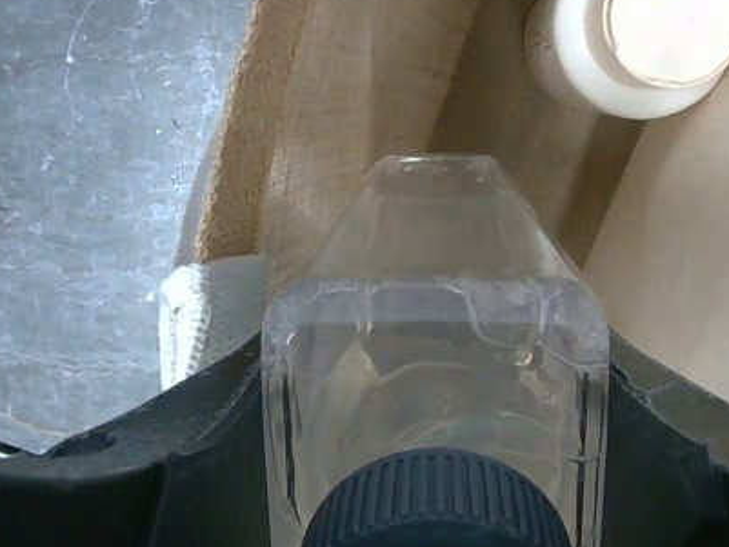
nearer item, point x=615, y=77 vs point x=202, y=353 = point x=202, y=353
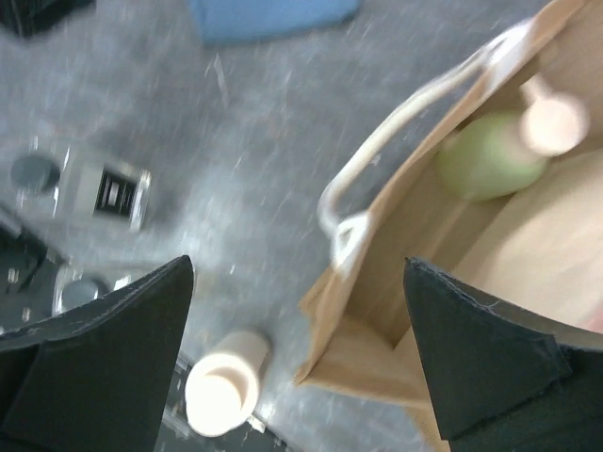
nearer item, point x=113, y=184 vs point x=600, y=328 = point x=600, y=328
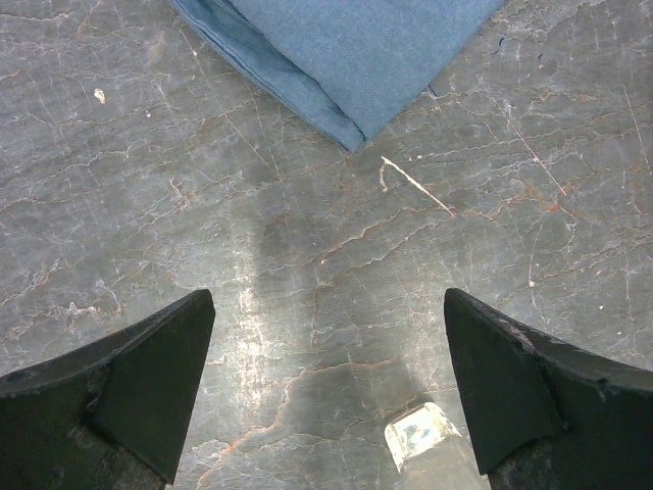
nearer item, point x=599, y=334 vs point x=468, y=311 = point x=468, y=311
